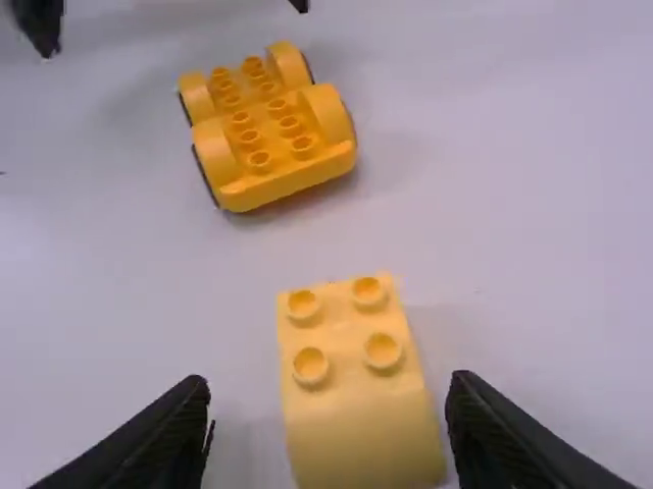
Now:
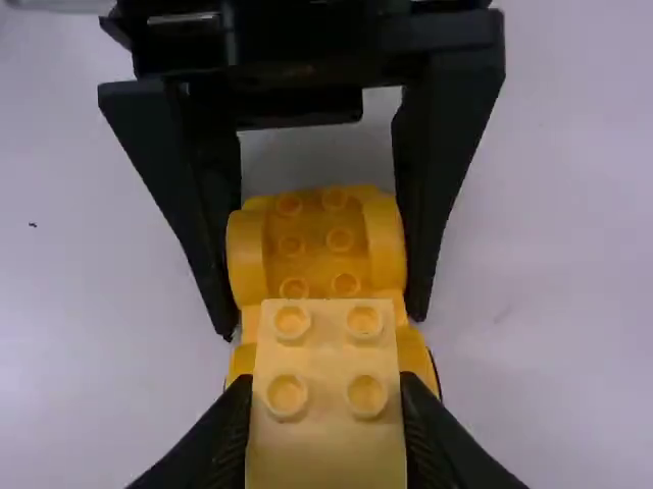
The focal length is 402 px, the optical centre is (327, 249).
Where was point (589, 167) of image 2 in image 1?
[405, 46]
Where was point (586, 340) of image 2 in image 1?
[419, 118]
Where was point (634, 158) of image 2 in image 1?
[434, 35]
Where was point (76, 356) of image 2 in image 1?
[35, 235]
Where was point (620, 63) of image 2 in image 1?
[416, 0]
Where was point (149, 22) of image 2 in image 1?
out of view
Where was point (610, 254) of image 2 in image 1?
[427, 78]
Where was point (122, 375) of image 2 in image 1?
[75, 233]
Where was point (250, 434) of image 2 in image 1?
on the gripper
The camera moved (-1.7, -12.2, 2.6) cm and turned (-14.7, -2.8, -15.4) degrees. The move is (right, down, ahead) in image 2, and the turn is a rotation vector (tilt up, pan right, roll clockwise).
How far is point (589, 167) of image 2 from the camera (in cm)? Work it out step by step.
Same point in image 1: (405, 46)
Lens distortion: small
With the camera's turn undone = (405, 46) rotated by (14.7, 2.8, 15.4) degrees = (519, -70)
Disparity in y = -70 - 167 = -237 px
Pixels from centre = -70 - 249 = -319 px
Depth = (focal length · move down - pixels from centre · move ahead) / disparity = (402 · (-12.2) - (-319) · 2.6) / (-237) = (-4904.4 - (-829.4)) / (-237) = -4075 / (-237) = 17.2 cm
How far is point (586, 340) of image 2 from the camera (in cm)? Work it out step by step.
Same point in image 1: (419, 118)
Lens distortion: small
With the camera's turn undone = (419, 118) rotated by (14.7, 2.8, 15.4) degrees = (503, 27)
Disparity in y = 27 - 340 = -313 px
Pixels from centre = 27 - 249 = -222 px
Depth = (focal length · move down - pixels from centre · move ahead) / disparity = (402 · (-12.2) - (-222) · 2.6) / (-313) = (-4904.4 - (-577.2)) / (-313) = -4327.2 / (-313) = 13.8 cm
